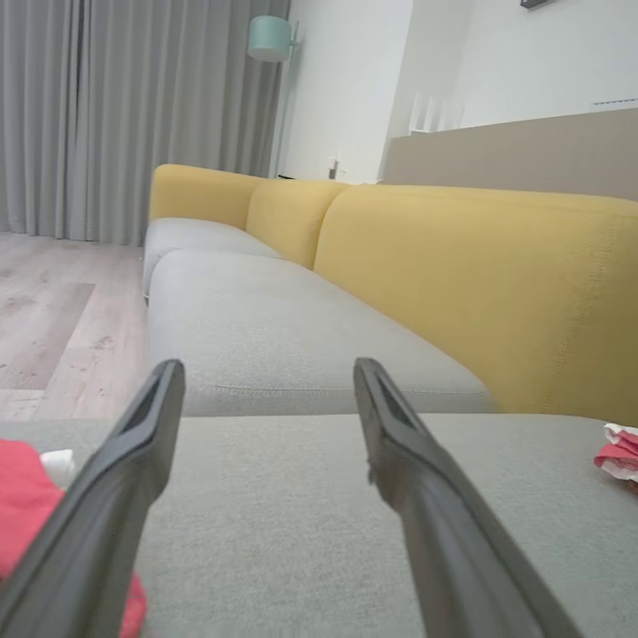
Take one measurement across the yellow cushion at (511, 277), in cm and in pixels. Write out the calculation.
Real size ≈ 40.8 cm
Edges: (497, 399), (521, 192)
Size in pixels = sqrt((521 - 497)^2 + (399 - 192)^2) = 208 px
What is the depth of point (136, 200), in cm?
347.8
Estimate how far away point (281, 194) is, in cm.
215.5
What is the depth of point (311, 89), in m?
2.759
